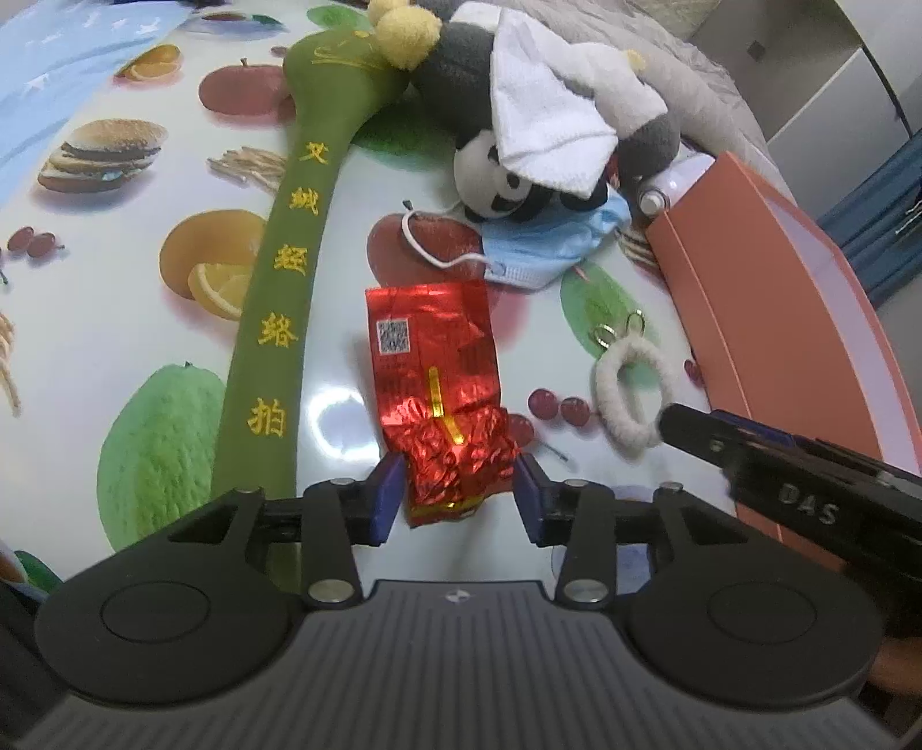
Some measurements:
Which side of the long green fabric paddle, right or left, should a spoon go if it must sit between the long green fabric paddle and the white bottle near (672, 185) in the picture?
right
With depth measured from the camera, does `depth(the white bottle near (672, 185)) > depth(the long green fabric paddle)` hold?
yes
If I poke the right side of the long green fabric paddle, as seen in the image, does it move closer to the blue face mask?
no
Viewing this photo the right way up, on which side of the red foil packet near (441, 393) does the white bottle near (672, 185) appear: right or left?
right
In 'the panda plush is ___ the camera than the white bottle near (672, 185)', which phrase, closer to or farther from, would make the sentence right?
closer to
